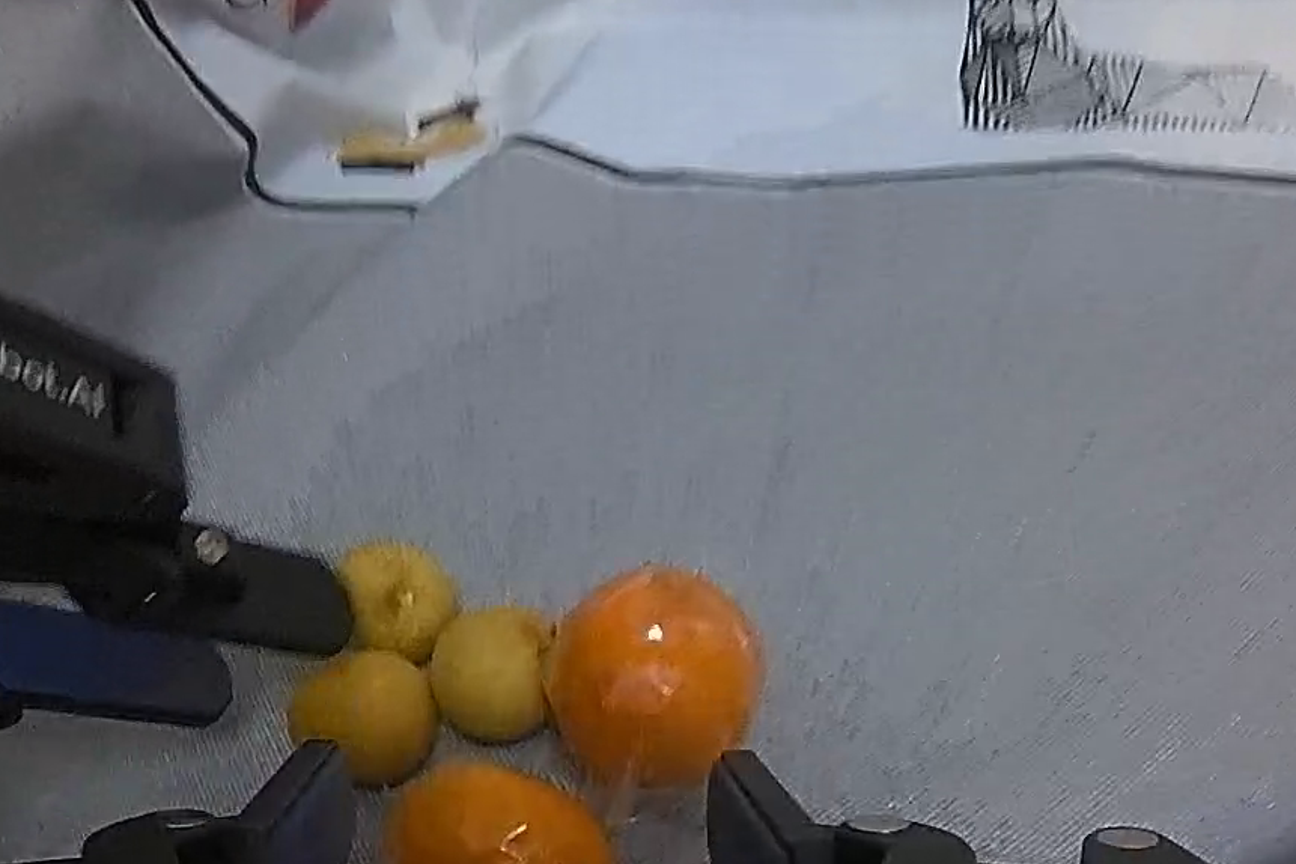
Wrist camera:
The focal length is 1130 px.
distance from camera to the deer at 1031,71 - 34 cm.
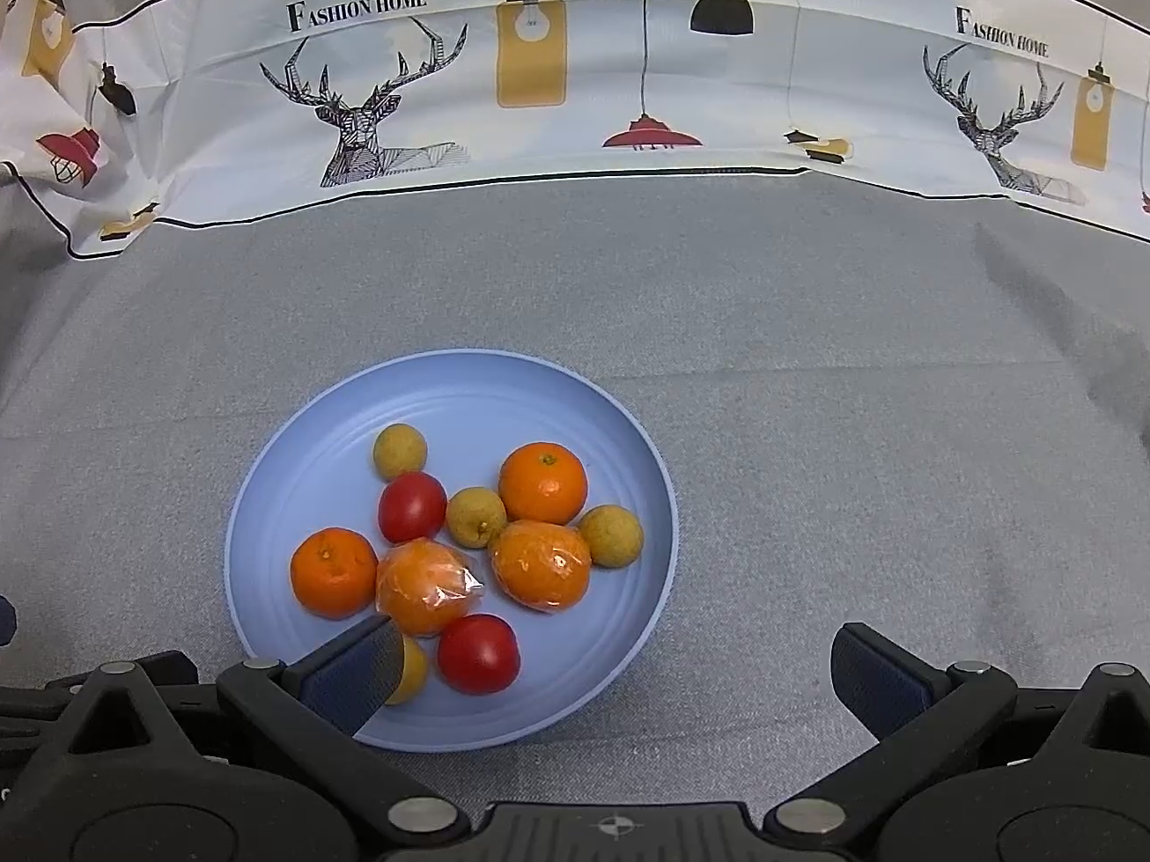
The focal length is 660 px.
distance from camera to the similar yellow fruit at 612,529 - 27 cm.
